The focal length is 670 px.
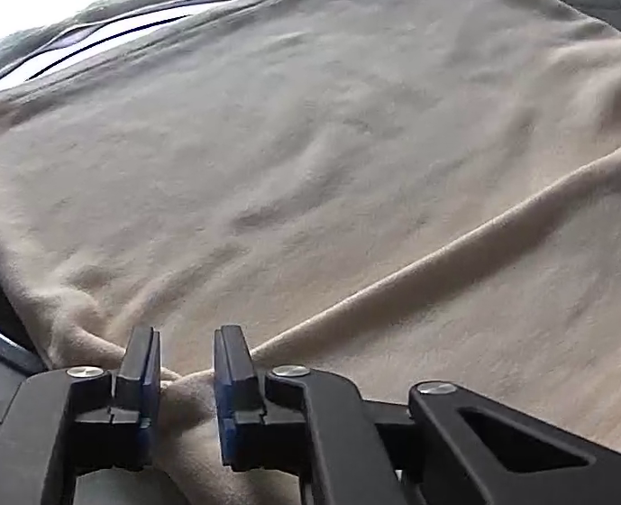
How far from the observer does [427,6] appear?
0.320 m

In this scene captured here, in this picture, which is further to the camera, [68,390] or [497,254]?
[497,254]

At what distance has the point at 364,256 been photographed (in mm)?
209

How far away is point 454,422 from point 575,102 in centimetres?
20.3

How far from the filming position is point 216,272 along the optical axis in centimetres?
20.7

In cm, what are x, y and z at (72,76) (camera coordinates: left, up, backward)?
(11.2, 8.3, -29.5)

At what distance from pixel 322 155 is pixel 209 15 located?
0.131 meters

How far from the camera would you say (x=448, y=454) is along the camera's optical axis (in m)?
0.085

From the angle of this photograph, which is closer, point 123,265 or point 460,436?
point 460,436

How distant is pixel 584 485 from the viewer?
0.071 m

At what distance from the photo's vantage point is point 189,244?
216 mm

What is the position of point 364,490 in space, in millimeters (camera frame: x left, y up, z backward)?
(-7, -27, -74)

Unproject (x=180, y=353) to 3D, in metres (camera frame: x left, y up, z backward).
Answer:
(0.036, -0.029, -0.183)

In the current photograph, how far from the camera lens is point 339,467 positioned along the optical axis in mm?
80

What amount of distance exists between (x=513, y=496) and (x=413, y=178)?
0.565 feet

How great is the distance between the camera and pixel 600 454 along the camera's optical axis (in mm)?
78

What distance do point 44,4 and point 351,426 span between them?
0.370 meters

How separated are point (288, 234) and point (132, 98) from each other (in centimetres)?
11.2

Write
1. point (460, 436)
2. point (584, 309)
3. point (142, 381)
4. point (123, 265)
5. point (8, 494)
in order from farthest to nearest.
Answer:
point (123, 265) → point (584, 309) → point (142, 381) → point (460, 436) → point (8, 494)

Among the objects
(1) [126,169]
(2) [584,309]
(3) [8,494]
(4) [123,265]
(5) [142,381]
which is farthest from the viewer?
(1) [126,169]

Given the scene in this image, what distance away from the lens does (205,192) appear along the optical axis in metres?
0.234

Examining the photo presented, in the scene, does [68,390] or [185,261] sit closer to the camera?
[68,390]
